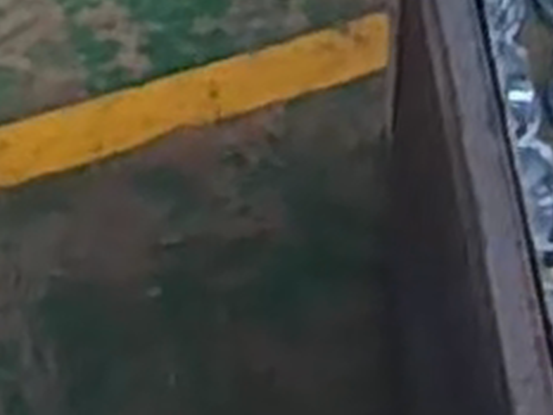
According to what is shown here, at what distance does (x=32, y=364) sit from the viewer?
1.305 m

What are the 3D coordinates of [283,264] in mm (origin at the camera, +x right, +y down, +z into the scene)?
(7, 52, 1359)

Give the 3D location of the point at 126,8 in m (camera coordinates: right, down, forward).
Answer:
(-0.153, -0.204, 1.510)

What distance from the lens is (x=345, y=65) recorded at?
146.1 centimetres

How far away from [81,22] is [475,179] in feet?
2.995

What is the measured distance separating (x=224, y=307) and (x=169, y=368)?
7.5 cm

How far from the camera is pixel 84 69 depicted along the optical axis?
147.3 cm

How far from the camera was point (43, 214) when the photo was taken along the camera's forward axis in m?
1.406

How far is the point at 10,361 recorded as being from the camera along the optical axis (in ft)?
4.294

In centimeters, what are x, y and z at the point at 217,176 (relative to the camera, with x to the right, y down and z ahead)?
(-5.6, -3.0, 141.3)

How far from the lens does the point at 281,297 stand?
52.86 inches

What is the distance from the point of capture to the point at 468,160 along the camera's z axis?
2.163 feet

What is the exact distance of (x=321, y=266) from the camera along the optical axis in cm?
135.0

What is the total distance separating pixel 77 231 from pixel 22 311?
104 mm

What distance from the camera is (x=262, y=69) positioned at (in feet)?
4.801
